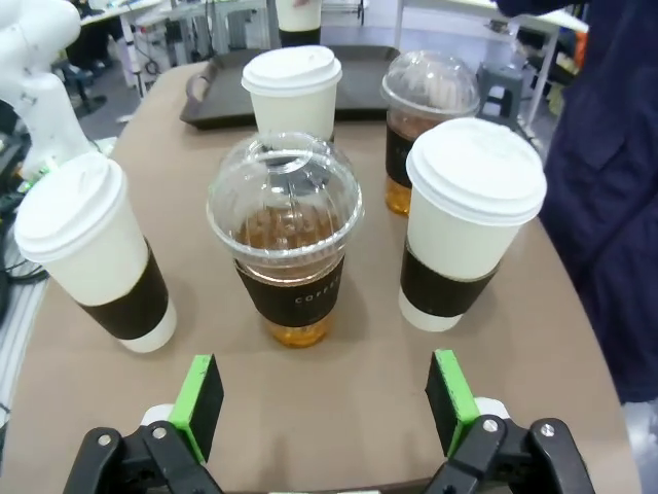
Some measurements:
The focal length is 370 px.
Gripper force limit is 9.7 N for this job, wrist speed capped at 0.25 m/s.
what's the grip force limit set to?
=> 9.7 N
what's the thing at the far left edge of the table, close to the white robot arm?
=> It's a white paper cup with a white lid and a dark sleeve.
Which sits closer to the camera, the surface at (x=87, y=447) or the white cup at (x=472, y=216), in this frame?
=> The surface at (x=87, y=447) is in front.
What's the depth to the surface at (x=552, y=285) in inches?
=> Somewhere near 13.7 in.
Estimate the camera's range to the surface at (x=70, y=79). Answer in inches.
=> Roughly 102.0 in from the viewpoint.
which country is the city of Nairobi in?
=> Kenya
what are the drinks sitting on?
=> a tan-brown tabletop
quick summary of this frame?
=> A gripper with green-and-black fingers faces several lidded paper and clear plastic cups on a brown table, with a dark tray behind them.
